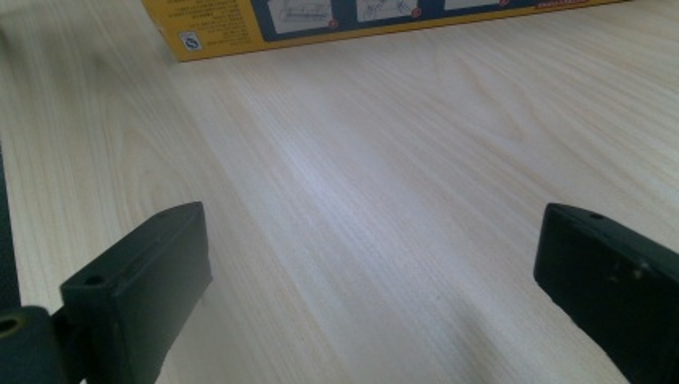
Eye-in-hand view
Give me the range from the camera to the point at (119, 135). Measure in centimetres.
Roughly 20.6 cm.
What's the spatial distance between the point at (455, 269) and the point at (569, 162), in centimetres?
That's roughly 7.9 cm.
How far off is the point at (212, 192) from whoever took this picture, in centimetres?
17.7 cm.
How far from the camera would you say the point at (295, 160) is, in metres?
Roughly 0.182 m.
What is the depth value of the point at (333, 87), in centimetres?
I'd say 20.7 cm.
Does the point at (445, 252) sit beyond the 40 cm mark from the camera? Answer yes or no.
no
